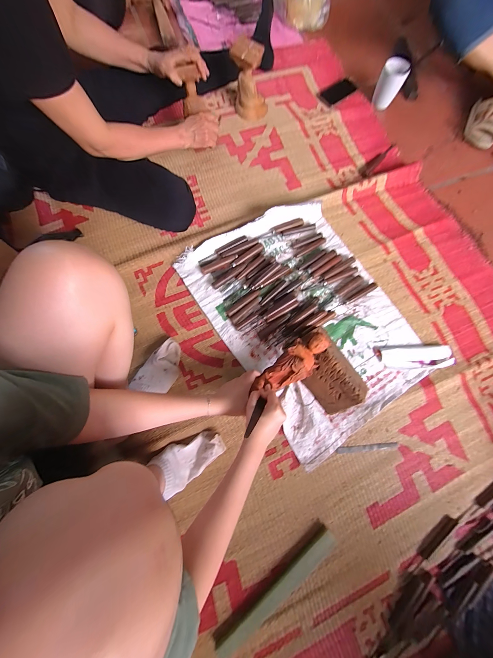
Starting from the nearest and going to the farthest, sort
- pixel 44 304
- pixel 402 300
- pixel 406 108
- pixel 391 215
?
pixel 44 304 → pixel 402 300 → pixel 391 215 → pixel 406 108

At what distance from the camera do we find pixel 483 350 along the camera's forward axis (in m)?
0.659

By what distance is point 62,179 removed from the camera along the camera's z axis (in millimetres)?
587

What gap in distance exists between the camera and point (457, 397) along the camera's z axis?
0.626 m

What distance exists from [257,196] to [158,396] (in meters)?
0.691

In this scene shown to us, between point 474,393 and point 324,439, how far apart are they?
1.449ft

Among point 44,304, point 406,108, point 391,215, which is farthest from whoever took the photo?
point 406,108

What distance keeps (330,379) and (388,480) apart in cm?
28.8

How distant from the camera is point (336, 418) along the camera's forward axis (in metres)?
0.604

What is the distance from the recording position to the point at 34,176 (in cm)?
59.7

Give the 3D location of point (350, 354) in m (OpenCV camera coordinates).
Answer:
(0.290, 0.070, 0.646)

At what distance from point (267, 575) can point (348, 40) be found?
1826 millimetres

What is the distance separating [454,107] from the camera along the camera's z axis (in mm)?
876

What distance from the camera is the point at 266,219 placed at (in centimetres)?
69.5

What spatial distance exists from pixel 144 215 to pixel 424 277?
85.6cm

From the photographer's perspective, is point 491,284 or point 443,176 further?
point 443,176

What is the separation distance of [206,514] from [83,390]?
0.259 metres

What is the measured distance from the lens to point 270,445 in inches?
23.48

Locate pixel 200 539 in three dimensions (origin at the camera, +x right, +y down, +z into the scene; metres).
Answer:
(-0.065, 0.299, 0.331)

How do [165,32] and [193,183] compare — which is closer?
[193,183]

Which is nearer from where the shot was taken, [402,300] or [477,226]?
[402,300]

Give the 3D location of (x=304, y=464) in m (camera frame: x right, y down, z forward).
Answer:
(0.143, 0.333, 0.572)

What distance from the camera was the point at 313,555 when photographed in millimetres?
525
